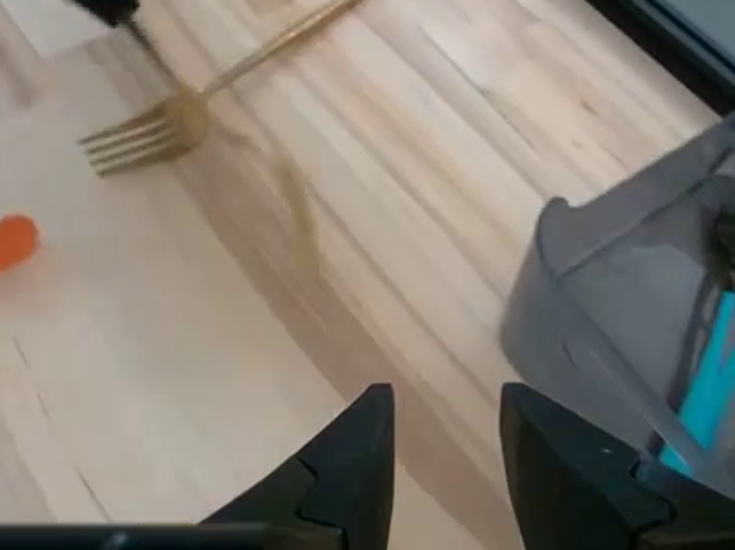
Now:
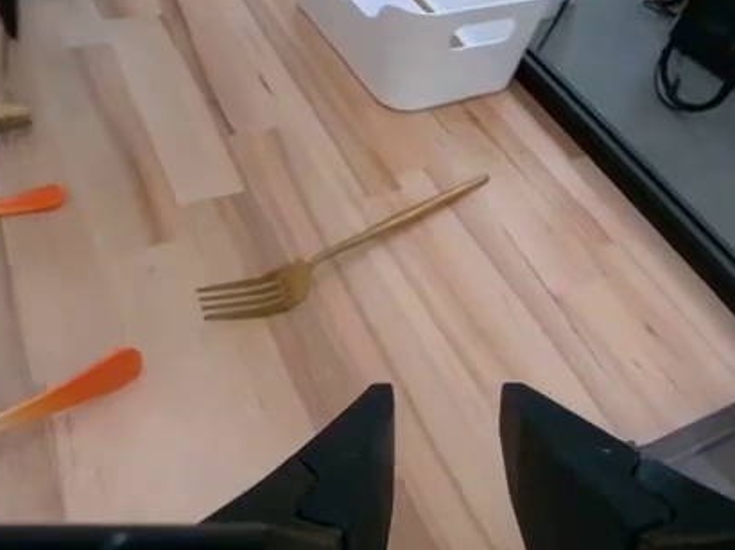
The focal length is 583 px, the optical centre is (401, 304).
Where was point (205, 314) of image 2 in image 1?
[96, 169]
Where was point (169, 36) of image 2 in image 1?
out of view
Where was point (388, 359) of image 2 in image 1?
[311, 186]
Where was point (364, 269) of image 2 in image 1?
[268, 94]
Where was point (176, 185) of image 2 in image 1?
[33, 35]
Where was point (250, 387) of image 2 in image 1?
[164, 237]
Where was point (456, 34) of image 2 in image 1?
out of view
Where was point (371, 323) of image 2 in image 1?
[285, 148]
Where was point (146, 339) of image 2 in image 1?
[38, 207]
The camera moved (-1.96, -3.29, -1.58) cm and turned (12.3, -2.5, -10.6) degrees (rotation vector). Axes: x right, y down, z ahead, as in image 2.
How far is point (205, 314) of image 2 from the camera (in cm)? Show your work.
Match in image 1: (96, 169)
Lens distortion: small
With the camera's turn undone = (96, 169) rotated by (-12.3, 2.5, 10.6) degrees = (154, 249)
Disparity in y = 249 - 314 = -65 px
Pixels from centre = 249 - 304 = -55 px
Depth = (focal length · move down - pixels from centre · move ahead) / disparity = (583 · (-3.29) - (-55) · (-1.58)) / (-65) = (-1918.07 - 86.9) / (-65) = -2004.97 / (-65) = 30.8 cm
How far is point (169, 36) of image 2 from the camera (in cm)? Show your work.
Match in image 1: out of view, so can't triangulate
Depth ≈ 44.2 cm
